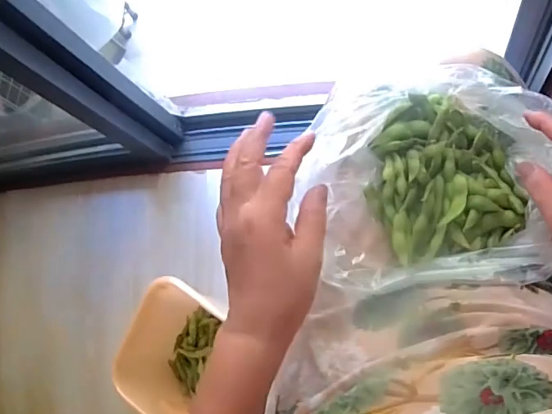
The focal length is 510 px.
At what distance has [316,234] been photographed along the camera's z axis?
35.5 cm

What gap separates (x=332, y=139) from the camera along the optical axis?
43.5 centimetres

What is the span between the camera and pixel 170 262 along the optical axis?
1.055 meters

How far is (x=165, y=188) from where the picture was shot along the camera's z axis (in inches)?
42.94

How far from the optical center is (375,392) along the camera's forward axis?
0.297 meters

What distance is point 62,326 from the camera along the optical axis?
3.542ft

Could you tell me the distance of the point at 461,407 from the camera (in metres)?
0.263

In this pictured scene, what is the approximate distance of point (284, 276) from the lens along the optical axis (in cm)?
33.9

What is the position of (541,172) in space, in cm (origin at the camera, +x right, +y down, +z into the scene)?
(19.3, -2.8, 33.3)

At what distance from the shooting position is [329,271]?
1.268 feet
